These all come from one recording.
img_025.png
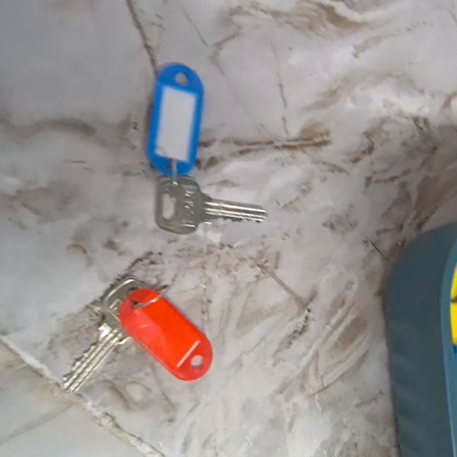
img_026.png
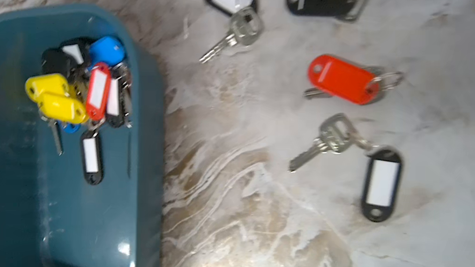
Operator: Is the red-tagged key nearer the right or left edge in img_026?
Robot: left
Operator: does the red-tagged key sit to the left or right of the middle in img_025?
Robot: left
